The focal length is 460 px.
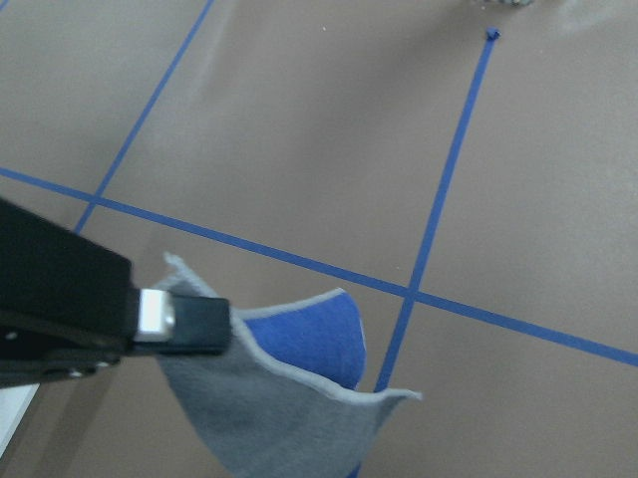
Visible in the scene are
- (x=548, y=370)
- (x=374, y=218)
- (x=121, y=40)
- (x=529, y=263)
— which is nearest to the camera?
(x=548, y=370)

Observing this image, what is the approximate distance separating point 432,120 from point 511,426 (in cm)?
31.4

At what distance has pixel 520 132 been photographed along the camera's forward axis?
47.8cm

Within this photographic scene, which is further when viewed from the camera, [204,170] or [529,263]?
[204,170]

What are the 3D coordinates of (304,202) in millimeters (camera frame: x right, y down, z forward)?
(-17, -38, 502)

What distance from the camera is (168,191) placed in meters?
0.548

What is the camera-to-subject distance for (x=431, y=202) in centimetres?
47.0

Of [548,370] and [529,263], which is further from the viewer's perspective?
[529,263]

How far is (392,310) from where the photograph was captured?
43.6 cm

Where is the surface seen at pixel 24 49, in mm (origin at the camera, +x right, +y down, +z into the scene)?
(-464, -296, 720)

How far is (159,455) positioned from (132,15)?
0.615m

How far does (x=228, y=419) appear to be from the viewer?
0.717 feet

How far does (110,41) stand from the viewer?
68.0cm

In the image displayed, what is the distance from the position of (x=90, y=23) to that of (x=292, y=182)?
0.463 meters

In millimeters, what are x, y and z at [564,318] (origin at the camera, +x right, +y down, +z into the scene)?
(212, 70, 400)

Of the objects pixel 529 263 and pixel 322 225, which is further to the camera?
pixel 322 225

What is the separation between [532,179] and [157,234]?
40.7 cm

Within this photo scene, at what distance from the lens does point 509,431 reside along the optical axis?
1.235 feet

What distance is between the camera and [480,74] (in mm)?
516

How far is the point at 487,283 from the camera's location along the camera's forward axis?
0.426 meters

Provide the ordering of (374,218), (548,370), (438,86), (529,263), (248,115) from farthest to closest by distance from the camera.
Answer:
(248,115) → (438,86) → (374,218) → (529,263) → (548,370)

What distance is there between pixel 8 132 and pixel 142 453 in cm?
49.6

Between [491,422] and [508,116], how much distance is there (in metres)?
0.308
